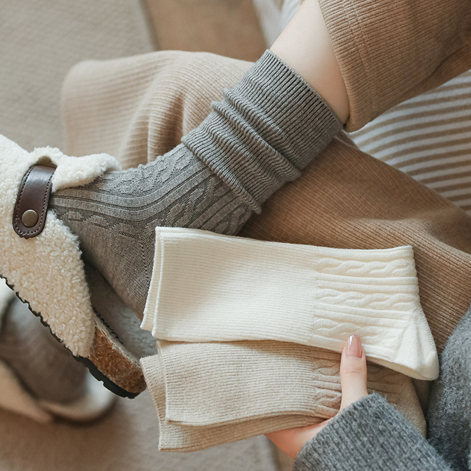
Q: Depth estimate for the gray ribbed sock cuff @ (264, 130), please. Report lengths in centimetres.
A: About 47.4 centimeters
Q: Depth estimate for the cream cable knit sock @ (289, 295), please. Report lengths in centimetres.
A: About 47.9 centimeters
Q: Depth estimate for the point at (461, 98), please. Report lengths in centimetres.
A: About 54.6 centimeters
